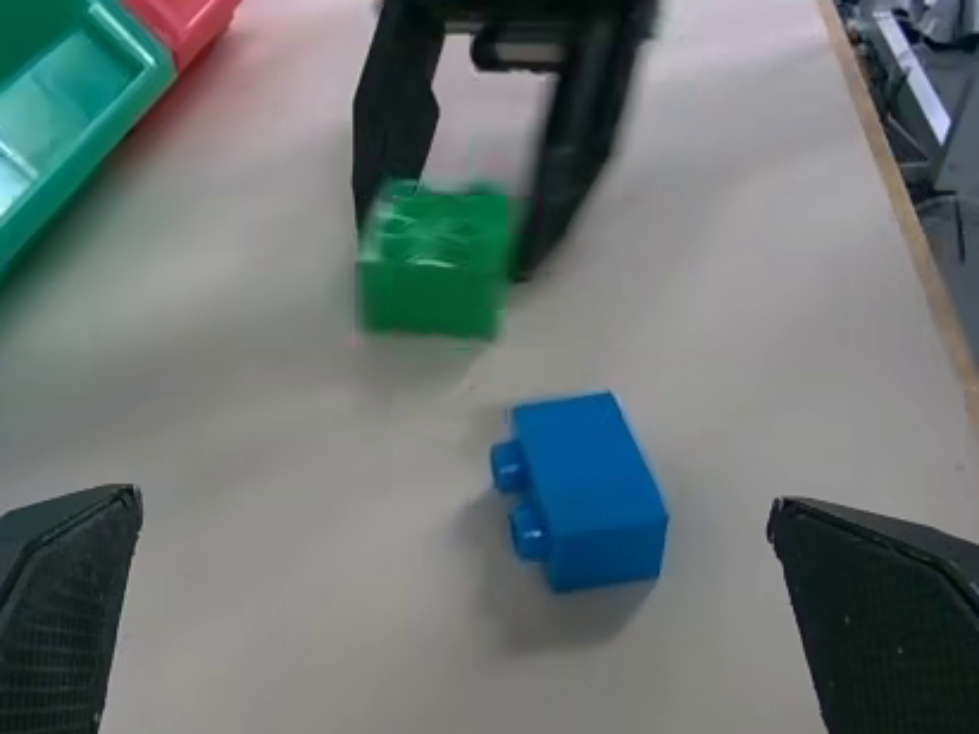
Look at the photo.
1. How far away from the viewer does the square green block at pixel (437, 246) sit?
20.4 centimeters
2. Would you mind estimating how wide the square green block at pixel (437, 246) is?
3.2 centimeters
